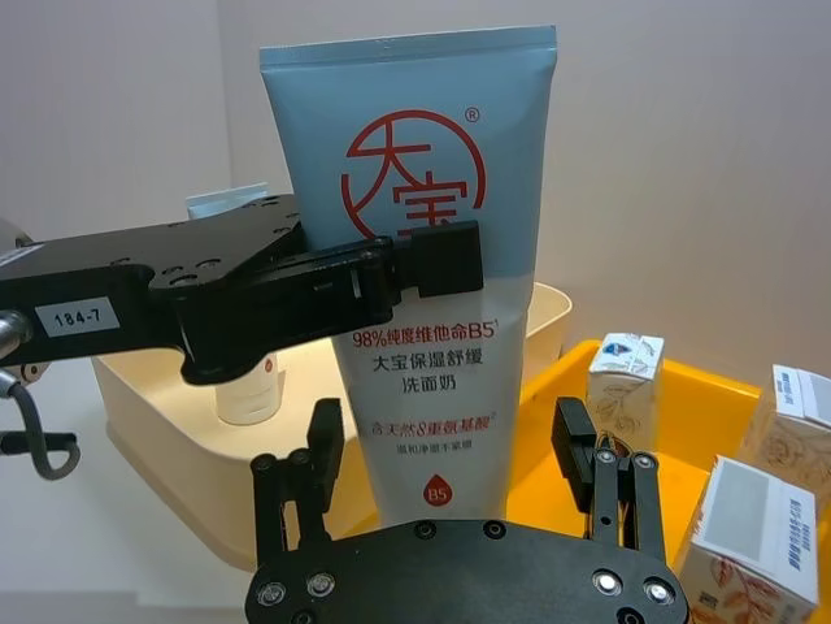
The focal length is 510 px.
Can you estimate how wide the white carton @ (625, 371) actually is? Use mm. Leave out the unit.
35
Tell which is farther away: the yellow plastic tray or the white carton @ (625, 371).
yellow plastic tray
